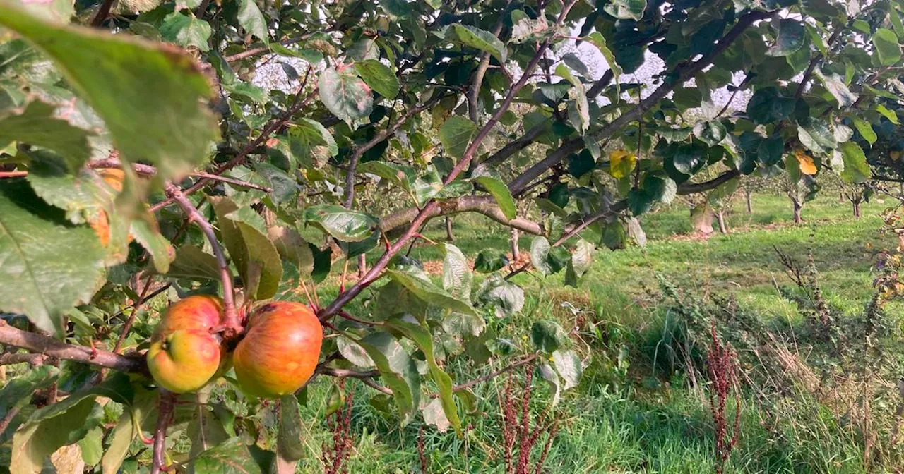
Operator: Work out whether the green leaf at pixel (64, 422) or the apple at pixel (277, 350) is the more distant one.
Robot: The green leaf
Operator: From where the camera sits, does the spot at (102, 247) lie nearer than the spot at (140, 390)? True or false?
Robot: True
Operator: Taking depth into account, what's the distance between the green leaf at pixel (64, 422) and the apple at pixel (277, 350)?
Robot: 20.9 centimeters
